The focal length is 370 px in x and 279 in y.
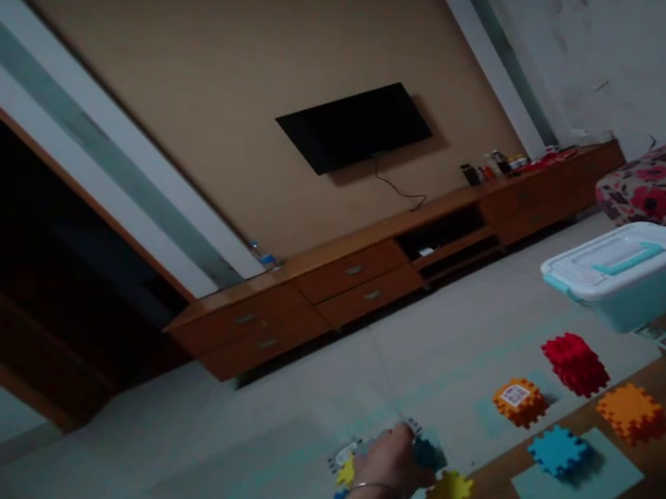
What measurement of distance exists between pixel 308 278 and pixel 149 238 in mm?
926

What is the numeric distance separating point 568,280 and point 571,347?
151 millimetres

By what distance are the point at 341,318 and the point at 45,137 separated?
5.596 feet

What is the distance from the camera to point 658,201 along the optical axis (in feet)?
2.708

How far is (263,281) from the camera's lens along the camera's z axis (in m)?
2.438

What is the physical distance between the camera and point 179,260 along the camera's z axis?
2488 millimetres

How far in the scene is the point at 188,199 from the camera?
226.3cm

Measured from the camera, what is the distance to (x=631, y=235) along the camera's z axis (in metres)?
0.543

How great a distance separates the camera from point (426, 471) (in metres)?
0.453

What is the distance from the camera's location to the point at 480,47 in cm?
192.2

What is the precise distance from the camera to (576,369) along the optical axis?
0.425 m

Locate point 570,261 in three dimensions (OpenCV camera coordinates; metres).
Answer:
(0.411, 0.036, 0.581)

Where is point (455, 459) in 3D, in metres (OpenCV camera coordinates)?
(0.313, 0.717, 0.995)

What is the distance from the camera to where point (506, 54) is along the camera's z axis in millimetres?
1951

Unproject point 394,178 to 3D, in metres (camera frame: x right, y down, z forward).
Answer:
(0.357, -0.577, 2.273)

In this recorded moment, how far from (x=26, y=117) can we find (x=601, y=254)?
7.916ft
